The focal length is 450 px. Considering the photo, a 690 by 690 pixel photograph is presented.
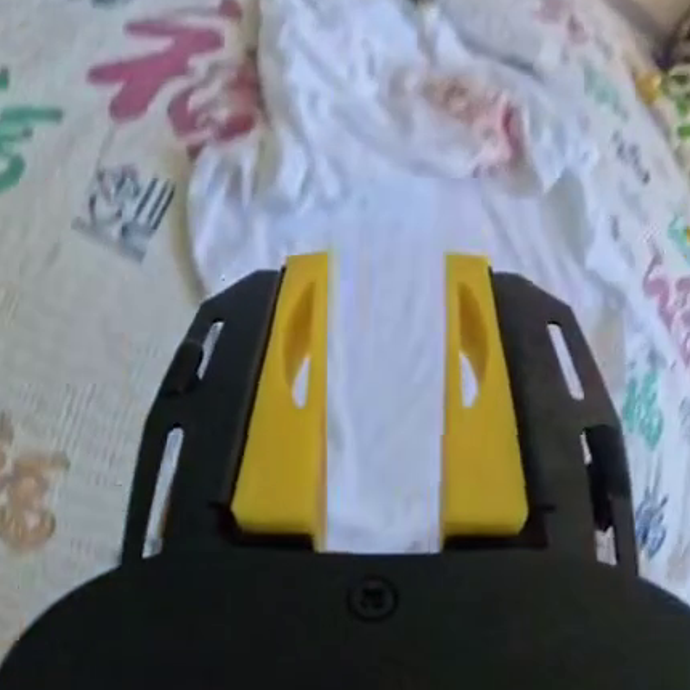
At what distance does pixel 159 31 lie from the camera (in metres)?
0.311

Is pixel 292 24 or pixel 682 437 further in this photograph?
pixel 682 437

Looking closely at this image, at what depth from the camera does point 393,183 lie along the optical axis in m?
0.370

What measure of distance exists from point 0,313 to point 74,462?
9.5 centimetres

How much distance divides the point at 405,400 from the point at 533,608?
0.270m

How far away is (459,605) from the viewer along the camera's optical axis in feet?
0.171

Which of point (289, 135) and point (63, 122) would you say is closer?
point (63, 122)

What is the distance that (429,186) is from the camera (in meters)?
0.388

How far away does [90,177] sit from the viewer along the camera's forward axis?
0.260m

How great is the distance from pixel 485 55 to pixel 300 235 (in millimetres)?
437

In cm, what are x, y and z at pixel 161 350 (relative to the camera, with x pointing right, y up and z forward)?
(-10.8, -0.6, 25.7)

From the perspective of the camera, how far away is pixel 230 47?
33.8 centimetres

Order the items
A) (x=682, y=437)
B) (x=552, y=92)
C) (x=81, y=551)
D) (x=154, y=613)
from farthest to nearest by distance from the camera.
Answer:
(x=552, y=92)
(x=682, y=437)
(x=81, y=551)
(x=154, y=613)

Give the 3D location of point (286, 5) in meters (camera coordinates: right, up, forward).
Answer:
(-0.070, 0.346, 0.377)

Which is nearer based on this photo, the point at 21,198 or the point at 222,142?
the point at 21,198

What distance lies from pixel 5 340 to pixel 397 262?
0.911 feet

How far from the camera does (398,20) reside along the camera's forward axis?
44.1 cm

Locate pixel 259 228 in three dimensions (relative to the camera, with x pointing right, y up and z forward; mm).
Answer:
(-61, 79, 301)

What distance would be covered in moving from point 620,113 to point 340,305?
0.753 meters

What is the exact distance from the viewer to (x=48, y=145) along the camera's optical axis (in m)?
0.253

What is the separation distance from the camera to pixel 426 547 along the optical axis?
296 millimetres

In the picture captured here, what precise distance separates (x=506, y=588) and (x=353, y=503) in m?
0.243

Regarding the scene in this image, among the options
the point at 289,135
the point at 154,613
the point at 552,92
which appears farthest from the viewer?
the point at 552,92
